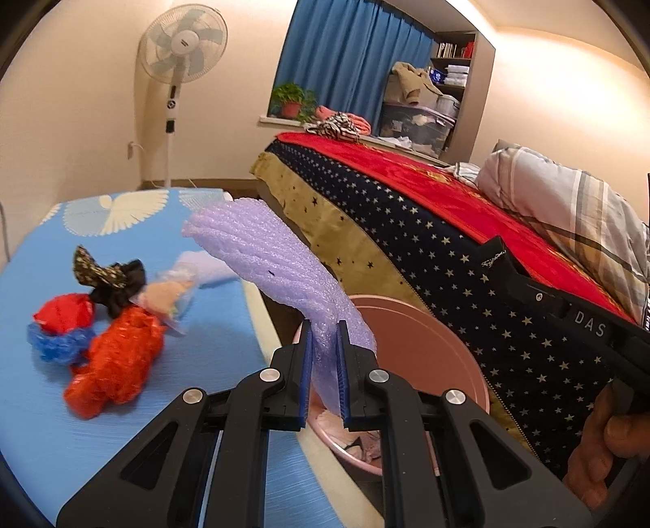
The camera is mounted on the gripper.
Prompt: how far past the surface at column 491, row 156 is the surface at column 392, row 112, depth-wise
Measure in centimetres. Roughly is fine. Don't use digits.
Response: One hundred forty-three centimetres.

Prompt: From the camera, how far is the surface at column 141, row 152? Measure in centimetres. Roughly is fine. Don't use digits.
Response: One hundred six centimetres.

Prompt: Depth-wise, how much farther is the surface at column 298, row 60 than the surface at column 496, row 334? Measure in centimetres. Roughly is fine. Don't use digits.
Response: One hundred thirty-seven centimetres.

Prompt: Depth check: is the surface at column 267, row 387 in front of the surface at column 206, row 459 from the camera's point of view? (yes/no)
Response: No.

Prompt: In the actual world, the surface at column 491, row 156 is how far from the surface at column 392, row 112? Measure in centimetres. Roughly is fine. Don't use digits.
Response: One hundred eighty-three centimetres.

